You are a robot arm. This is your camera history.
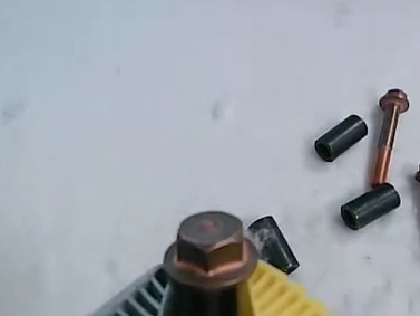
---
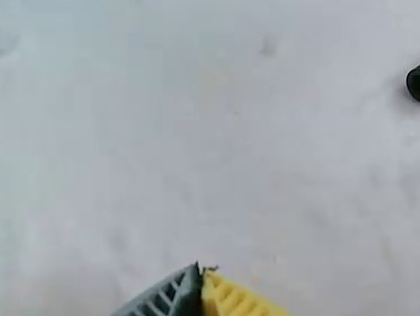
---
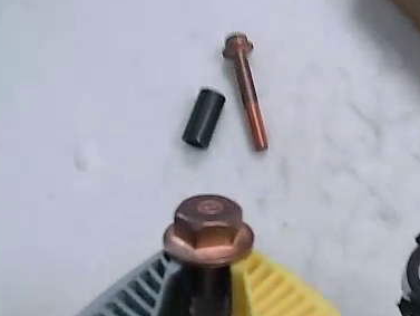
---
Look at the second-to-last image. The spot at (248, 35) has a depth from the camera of 0.266 meters.
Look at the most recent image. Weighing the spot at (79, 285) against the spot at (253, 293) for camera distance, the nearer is the spot at (253, 293).
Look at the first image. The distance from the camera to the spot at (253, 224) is 0.300 meters.
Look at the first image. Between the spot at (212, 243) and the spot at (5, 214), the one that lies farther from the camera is the spot at (5, 214).
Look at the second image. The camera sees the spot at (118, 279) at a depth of 0.194 meters.
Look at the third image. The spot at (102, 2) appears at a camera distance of 0.412 meters.
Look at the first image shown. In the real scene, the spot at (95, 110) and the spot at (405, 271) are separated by 0.232 meters, point to point.
